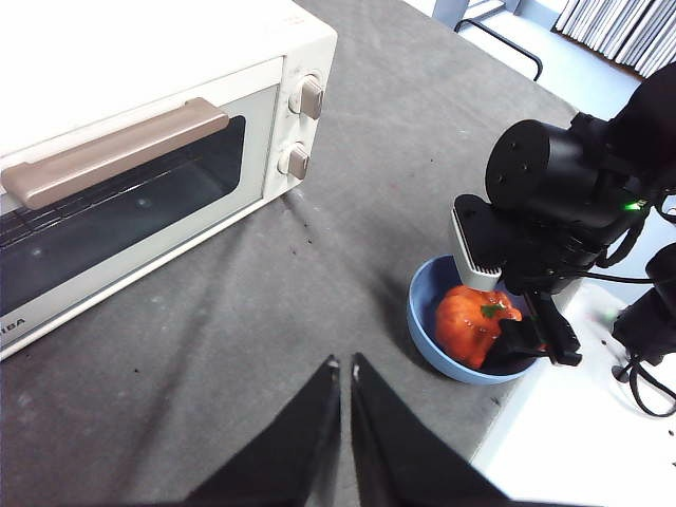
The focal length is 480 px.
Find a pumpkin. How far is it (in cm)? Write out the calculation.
Pixel: (474, 322)
Endpoints: (444, 297), (494, 339)
Apparent size = sqrt((494 - 444)^2 + (339 - 297)^2) = 65 px
True size ≈ 6.1 cm
Depth = focal length * true size / apparent size = 480 * 6.1 / 65 = 45.0 cm
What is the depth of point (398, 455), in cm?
7.5
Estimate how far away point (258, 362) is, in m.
0.43
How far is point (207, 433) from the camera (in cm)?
38.2
